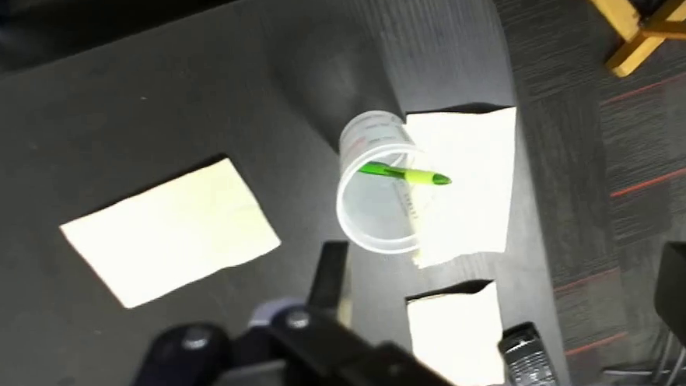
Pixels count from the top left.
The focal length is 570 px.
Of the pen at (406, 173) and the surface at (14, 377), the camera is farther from the surface at (14, 377).
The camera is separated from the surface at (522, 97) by 1.53 m.
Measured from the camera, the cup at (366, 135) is 0.46 m away.
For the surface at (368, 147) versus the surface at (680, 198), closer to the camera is the surface at (368, 147).
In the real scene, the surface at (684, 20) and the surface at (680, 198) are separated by 0.61 m, point to point.
